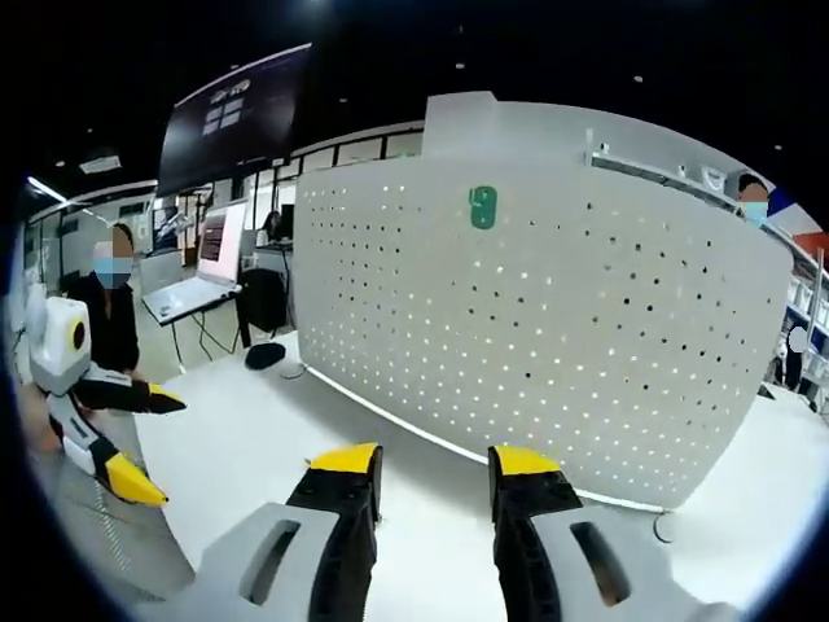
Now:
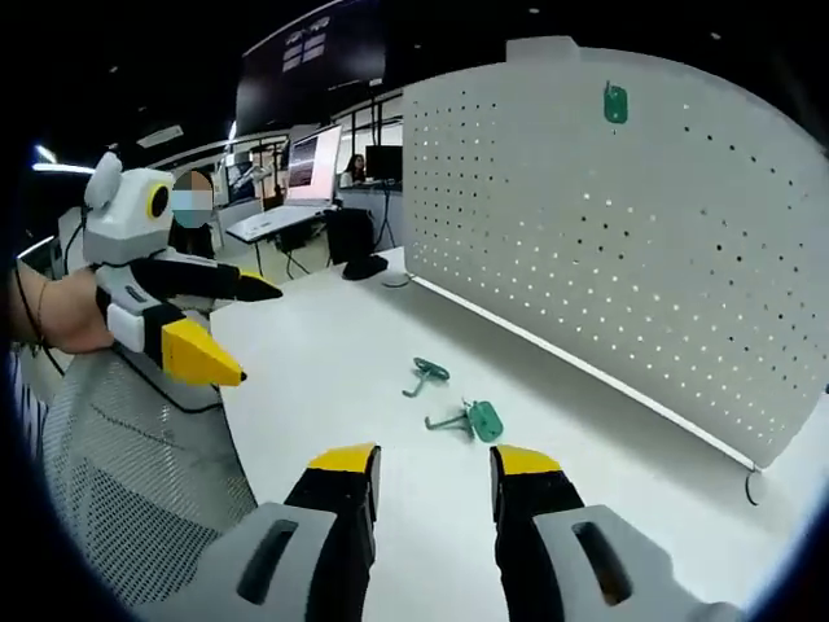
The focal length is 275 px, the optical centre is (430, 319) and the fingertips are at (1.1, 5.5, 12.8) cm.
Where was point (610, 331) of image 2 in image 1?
[505, 415]
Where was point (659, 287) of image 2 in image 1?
[549, 375]
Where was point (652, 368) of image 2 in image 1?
[553, 443]
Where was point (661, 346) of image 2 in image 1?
[560, 423]
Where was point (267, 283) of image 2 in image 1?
[173, 397]
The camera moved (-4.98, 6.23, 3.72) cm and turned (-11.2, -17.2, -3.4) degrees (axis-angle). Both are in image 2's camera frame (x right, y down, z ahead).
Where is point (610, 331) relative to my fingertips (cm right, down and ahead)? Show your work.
Match in image 1: (505, 415)
Lens distortion: too large to triangulate
Estimated depth ≈ 26.8 cm
Right of the camera ≈ 20.7 cm
Down from the camera ≈ 1.4 cm
From the fingertips = (right, down, depth) - fingertips = (20.7, 1.4, 26.8) - (1.1, 5.5, 12.8) = (19.6, -4.1, 14.0) cm
Is that point where the fingertips would close? no
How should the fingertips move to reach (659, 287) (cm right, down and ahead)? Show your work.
Match in image 1: (549, 375)
Lens distortion: too large to triangulate
Estimated depth ≈ 20.6 cm
Right of the camera ≈ 23.3 cm
Down from the camera ≈ -3.3 cm
From the fingertips = (right, down, depth) - fingertips = (23.3, -3.3, 20.6) - (1.1, 5.5, 12.8) = (22.2, -8.8, 7.8) cm
Is that point where the fingertips would close? no
